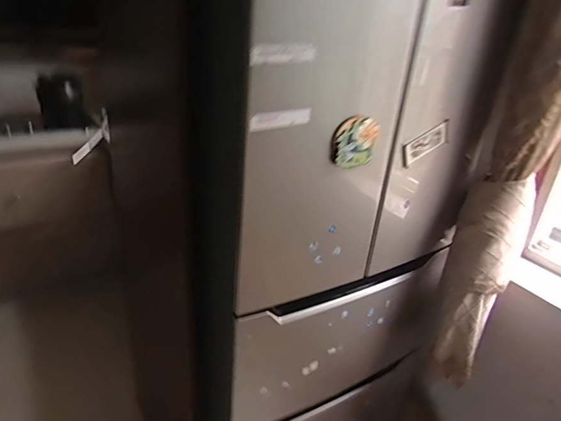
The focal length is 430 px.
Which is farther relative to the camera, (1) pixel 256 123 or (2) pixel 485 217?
(2) pixel 485 217

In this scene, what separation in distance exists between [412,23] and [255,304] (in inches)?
23.23

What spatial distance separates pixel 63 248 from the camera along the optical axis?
1.98m

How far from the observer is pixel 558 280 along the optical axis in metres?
1.04

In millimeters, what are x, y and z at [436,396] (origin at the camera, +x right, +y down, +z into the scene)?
(475, 568, 1343)

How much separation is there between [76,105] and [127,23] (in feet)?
3.46

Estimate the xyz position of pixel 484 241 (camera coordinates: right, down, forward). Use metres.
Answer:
(0.450, 0.068, 0.976)

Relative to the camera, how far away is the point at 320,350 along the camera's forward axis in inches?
38.63

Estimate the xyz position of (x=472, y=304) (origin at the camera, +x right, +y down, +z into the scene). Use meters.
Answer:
(0.431, 0.211, 0.994)

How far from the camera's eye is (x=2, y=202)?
178.2 centimetres

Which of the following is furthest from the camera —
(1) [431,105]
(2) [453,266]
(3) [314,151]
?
(1) [431,105]

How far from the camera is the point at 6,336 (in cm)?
194.8

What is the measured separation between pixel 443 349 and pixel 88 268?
5.459 ft

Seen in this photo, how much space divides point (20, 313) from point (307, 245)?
1.78m

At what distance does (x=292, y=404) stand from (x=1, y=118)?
186.7cm

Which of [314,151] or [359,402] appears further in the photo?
[359,402]

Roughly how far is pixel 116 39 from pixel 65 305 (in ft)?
4.62

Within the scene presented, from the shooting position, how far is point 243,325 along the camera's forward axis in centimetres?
83.0

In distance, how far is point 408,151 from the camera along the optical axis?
33.26 inches

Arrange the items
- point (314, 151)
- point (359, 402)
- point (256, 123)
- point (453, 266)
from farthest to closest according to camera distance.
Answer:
point (359, 402) > point (453, 266) > point (314, 151) > point (256, 123)

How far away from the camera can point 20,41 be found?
76.52 inches

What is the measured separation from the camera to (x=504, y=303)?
0.96 metres

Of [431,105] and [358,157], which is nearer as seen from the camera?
[358,157]
